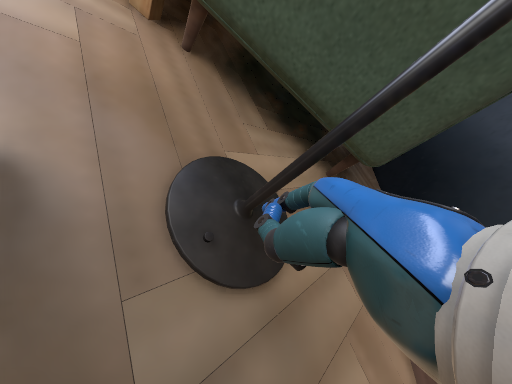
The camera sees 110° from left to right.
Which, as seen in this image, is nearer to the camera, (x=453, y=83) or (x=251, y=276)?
(x=251, y=276)

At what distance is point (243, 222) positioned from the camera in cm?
34.6

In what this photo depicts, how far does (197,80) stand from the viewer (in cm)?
53.2

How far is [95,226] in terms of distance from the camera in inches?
8.95

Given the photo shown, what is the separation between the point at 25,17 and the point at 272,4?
469mm

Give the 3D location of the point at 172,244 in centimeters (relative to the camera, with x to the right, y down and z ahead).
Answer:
(-12.5, 7.9, 27.1)

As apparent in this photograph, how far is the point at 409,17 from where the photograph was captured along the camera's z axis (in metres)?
0.389

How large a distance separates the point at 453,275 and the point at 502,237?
0.013 meters

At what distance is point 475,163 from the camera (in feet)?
2.855

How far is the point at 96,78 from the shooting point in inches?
13.10

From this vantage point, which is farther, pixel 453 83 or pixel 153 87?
pixel 453 83

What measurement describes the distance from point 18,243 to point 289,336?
1.243 ft

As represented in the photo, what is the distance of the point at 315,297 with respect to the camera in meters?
0.390

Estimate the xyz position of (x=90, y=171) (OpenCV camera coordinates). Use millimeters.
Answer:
(-232, -29, 254)

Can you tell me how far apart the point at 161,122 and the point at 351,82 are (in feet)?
1.610

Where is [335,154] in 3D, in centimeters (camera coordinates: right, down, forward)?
(43.8, -20.6, 99.5)

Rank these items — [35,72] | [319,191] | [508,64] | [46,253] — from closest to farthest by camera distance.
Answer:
[319,191] < [46,253] < [35,72] < [508,64]

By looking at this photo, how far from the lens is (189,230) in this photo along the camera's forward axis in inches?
11.12

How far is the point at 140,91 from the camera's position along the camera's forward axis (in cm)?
38.0

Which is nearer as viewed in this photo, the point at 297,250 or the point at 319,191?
the point at 297,250

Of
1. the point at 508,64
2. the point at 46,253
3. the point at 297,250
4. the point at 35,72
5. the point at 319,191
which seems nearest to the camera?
the point at 297,250

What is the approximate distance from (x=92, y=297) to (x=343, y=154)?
3.912 ft

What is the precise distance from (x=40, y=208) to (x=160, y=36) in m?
0.575
